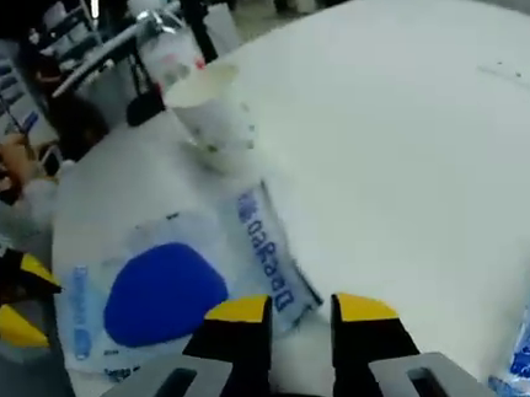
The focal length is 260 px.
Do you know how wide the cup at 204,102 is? 48 mm
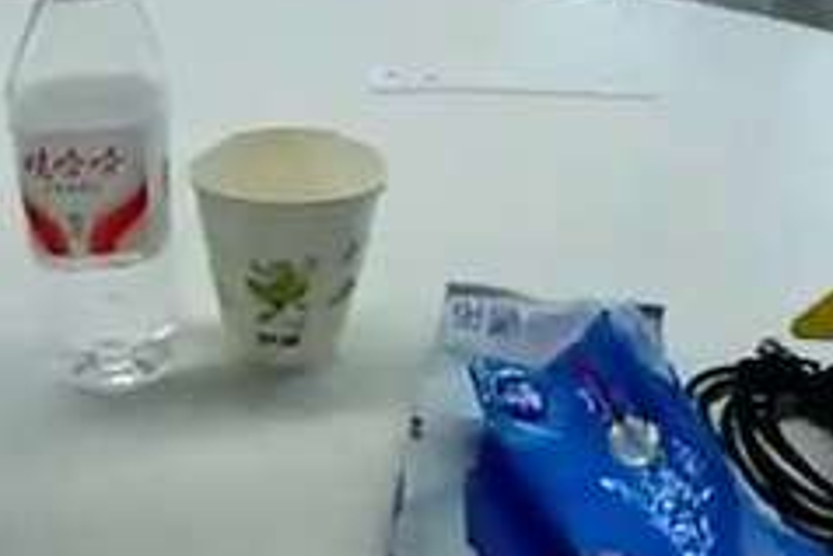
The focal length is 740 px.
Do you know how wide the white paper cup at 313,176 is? 57 mm
